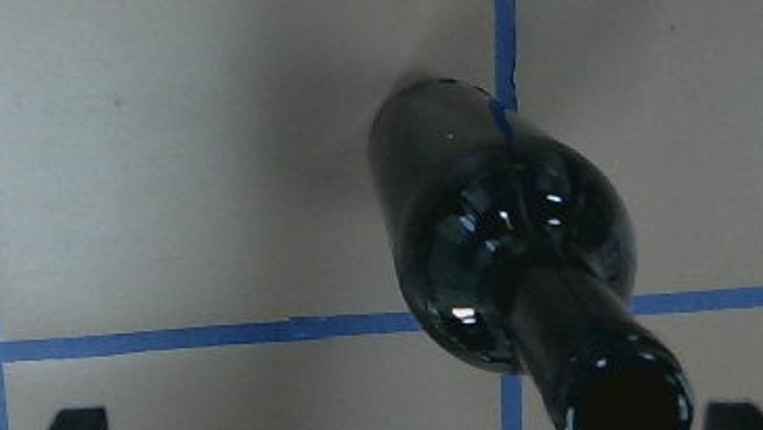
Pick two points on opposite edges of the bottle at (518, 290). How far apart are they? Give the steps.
True span ≈ 6.9 cm
Endpoints: (463, 360), (607, 180)
Span in the image = √((607 − 463)² + (360 − 180)²) = 231 px
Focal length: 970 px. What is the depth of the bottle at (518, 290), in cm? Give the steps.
Distance from the camera = focal length × true span / span in the image = 970 × 6.9 / 231 = 29.0 cm
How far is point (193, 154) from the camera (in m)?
0.44
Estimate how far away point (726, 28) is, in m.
0.44
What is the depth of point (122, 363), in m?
0.45
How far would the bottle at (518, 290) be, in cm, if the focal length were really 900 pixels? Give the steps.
Distance from the camera = focal length × true span / span in the image = 900 × 6.9 / 231 = 26.9 cm
